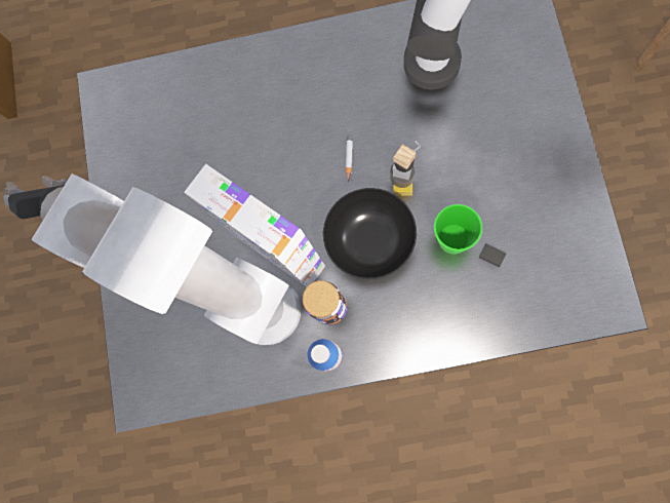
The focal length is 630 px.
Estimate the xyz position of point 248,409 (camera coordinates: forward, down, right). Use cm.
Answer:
(200.1, 49.9, -27.3)

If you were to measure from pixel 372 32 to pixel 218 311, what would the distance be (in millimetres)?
712

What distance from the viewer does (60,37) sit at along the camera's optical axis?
7.658 ft

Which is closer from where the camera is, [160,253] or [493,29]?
[160,253]

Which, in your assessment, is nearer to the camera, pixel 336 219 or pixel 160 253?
pixel 160 253

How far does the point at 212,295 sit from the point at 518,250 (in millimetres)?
622

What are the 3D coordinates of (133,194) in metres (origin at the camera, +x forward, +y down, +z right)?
(0.697, -0.063, -0.221)

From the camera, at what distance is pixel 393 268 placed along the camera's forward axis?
1166mm

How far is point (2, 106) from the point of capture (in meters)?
2.199

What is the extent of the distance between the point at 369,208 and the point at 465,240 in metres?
0.193

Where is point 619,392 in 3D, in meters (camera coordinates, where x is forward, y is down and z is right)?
(1.897, 0.429, 0.864)

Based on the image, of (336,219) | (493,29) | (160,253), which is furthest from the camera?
(493,29)

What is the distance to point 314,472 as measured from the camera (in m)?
1.943

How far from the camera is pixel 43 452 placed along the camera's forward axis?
204.1 centimetres

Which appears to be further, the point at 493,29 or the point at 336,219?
the point at 493,29

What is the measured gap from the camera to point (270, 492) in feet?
6.381

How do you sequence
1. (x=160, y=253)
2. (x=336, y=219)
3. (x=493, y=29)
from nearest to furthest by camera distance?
(x=160, y=253), (x=336, y=219), (x=493, y=29)

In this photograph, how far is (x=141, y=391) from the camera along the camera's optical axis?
121.1 cm

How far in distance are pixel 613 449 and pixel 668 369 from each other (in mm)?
298

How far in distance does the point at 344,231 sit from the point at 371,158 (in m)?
0.161

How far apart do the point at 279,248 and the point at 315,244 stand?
0.322 metres

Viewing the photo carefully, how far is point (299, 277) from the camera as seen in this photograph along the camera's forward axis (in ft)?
3.575

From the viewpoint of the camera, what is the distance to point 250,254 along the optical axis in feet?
4.074
